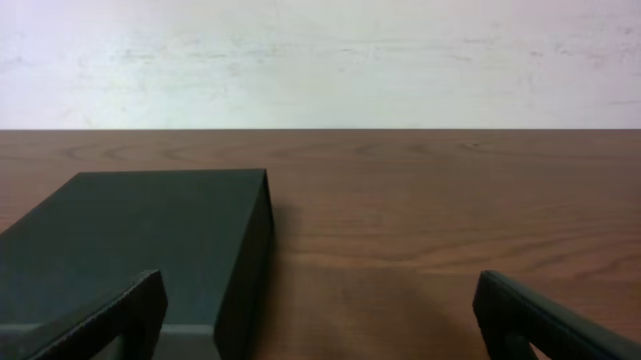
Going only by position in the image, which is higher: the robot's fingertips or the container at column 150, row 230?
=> the container at column 150, row 230
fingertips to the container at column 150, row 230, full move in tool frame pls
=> left: 5 in, down: 3 in, forward: 6 in
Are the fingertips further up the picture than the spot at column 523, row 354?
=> yes
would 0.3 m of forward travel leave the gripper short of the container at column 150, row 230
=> no
